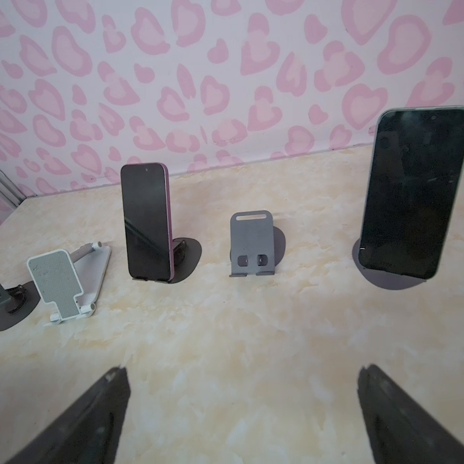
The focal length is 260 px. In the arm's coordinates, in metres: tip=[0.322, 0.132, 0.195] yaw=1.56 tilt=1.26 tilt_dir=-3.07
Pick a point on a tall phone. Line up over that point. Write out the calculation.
Tall phone: pixel (414, 192)
Spot straight below the gripper: (297, 455)
Error right in the picture: about 0.145 m
Error up in the picture: about 0.160 m
Picture right, in the arm's axes = (cos(yaw), sin(yaw)) = (cos(1.56), sin(1.56)) = (0.011, 1.000)
Picture up, in the arm's axes = (-sin(yaw), cos(yaw)) = (-1.000, 0.011)
Move = error right * picture right + error up * picture up = 0.145 * (0.011, 1.000) + 0.160 * (-1.000, 0.011) = (-0.158, 0.147) m
New position = tip + move = (0.322, 0.132) + (-0.158, 0.147) = (0.164, 0.279) m
Length of the move = sqrt((-0.158)^2 + 0.147^2) = 0.216 m
Already lined up (within 0.02 m)? 0.216 >= 0.02, so no
